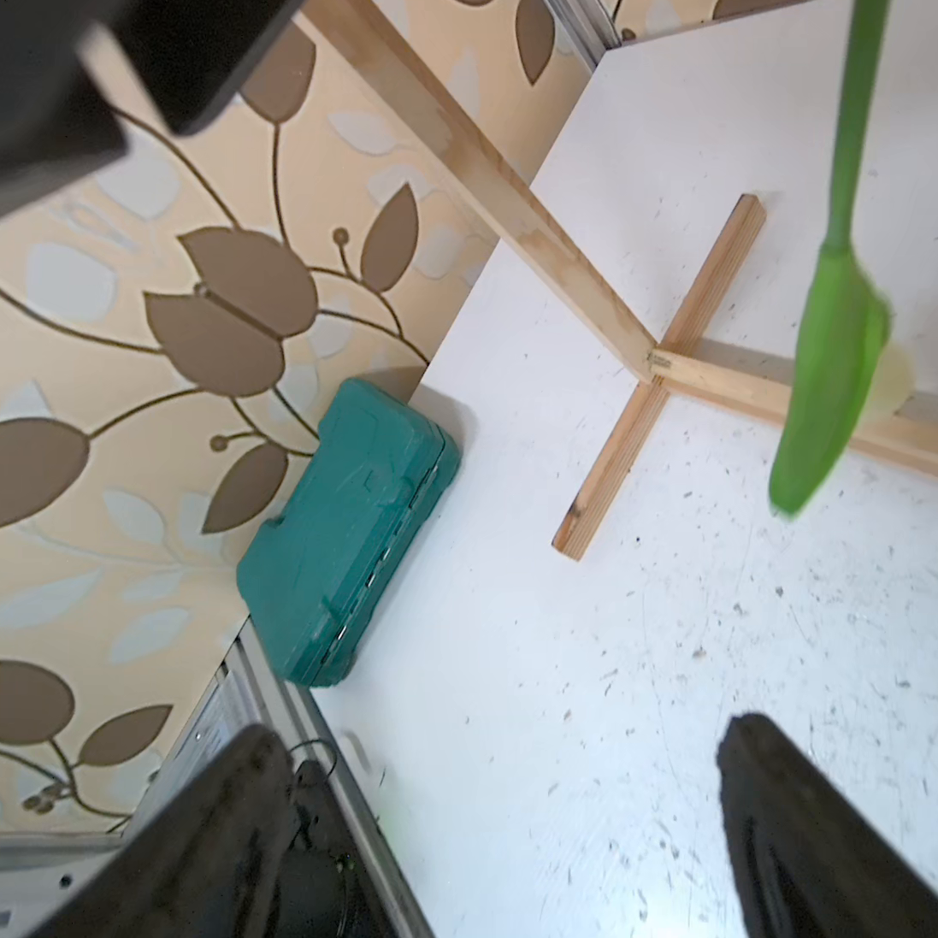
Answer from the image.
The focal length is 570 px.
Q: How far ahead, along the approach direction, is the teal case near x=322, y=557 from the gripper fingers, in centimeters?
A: 34.9 centimeters forward.
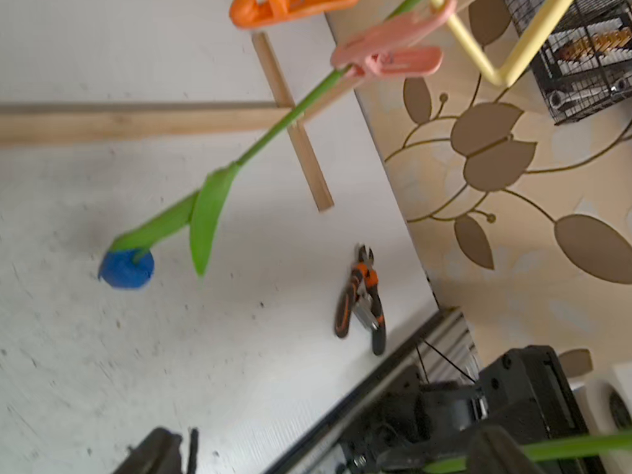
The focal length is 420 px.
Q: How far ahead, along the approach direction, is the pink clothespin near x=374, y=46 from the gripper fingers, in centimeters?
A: 14.7 centimeters forward.
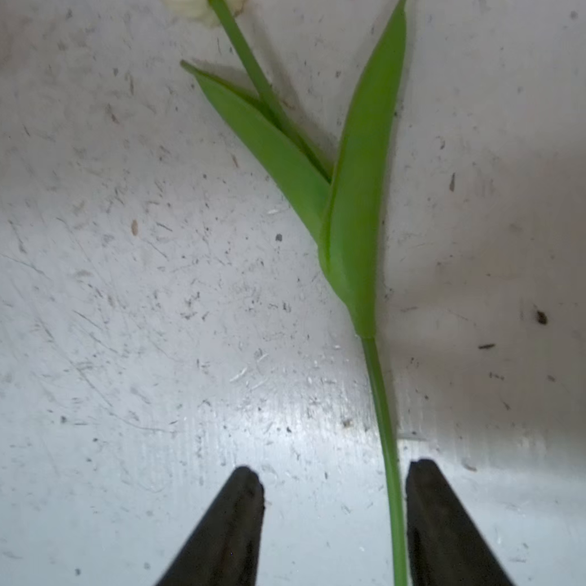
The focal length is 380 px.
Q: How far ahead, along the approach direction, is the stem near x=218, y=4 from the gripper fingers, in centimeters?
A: 10.2 centimeters forward.
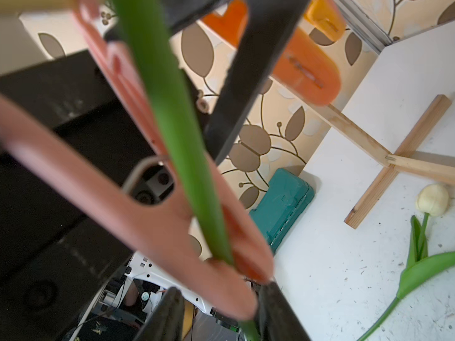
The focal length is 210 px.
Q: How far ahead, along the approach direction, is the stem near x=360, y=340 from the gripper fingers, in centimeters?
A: 12.1 centimeters forward.
